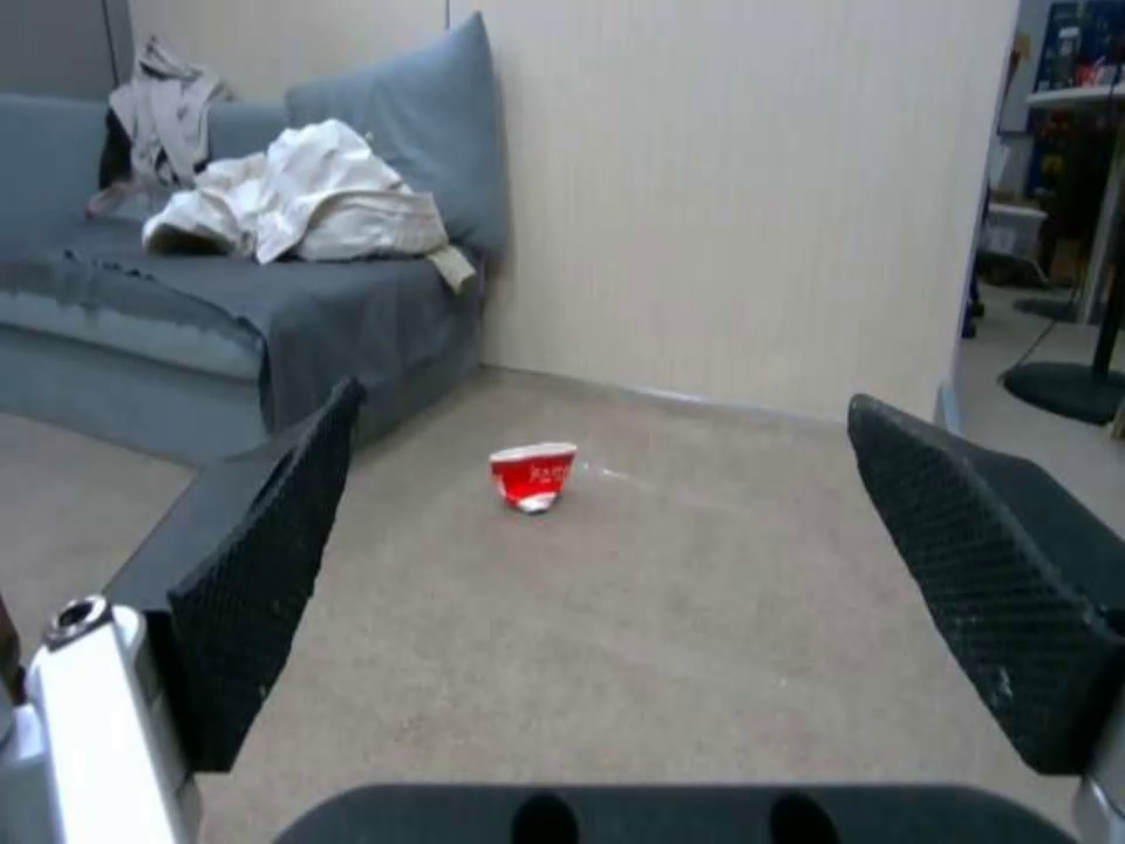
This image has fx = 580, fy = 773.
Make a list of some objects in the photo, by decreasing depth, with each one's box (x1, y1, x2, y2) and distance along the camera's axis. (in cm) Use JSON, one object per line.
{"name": "black round stand base", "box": [1012, 297, 1105, 325], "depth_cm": 239.0}
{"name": "light gray garment", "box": [110, 38, 231, 185], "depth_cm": 171.7}
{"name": "blue-gray cushion", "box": [0, 94, 107, 253], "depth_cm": 166.2}
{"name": "blue-gray cushion", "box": [209, 103, 286, 161], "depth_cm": 165.3}
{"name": "black round stand base", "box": [1002, 362, 1125, 424], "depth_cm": 153.0}
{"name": "blue-gray cushion", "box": [286, 14, 507, 258], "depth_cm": 143.1}
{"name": "white cloth", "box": [143, 120, 475, 291], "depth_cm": 123.4}
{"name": "dark gray blanket", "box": [0, 220, 479, 431], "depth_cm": 118.1}
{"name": "blue-gray sofa", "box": [0, 16, 507, 465], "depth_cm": 114.6}
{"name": "red crumpled cup", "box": [490, 442, 577, 513], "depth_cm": 103.4}

